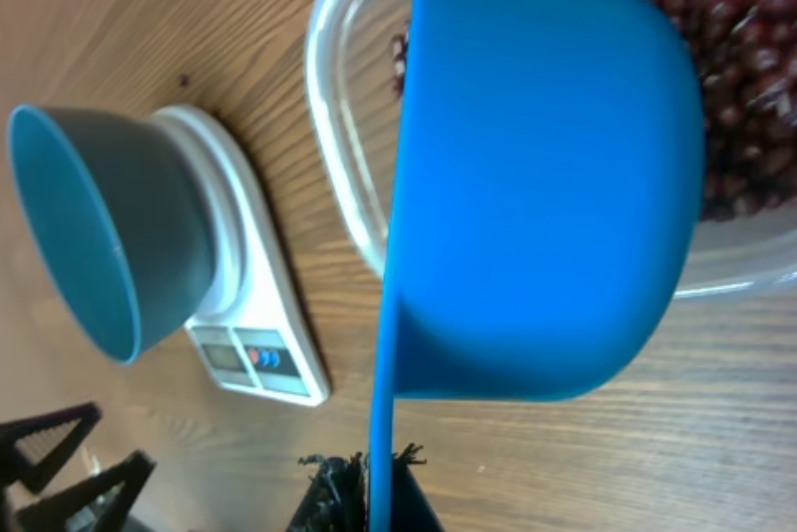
Relative to the gripper, the white scale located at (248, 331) is on the left.
To reach the small blue scoop, the hand has to go right.
With respect to the fingers, the blue bowl located at (108, 193) is located on the left.
